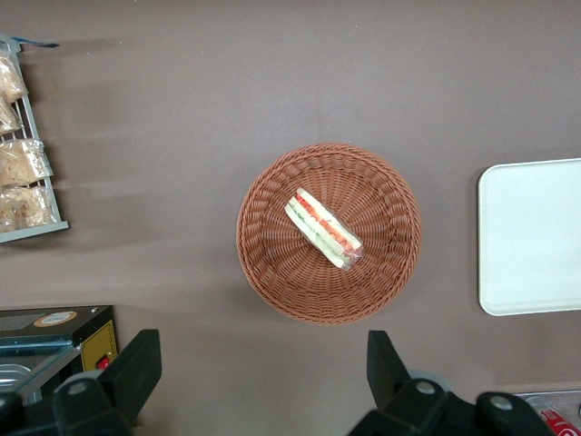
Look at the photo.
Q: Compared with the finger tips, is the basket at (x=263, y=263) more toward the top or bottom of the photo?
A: top
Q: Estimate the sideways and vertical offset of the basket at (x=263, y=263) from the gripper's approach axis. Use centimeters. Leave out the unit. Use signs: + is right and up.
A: [-3.5, -8.9]
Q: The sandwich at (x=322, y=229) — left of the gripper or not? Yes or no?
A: no
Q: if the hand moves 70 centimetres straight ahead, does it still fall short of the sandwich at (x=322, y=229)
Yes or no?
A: no
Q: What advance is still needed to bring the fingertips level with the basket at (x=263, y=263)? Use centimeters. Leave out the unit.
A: 42.6
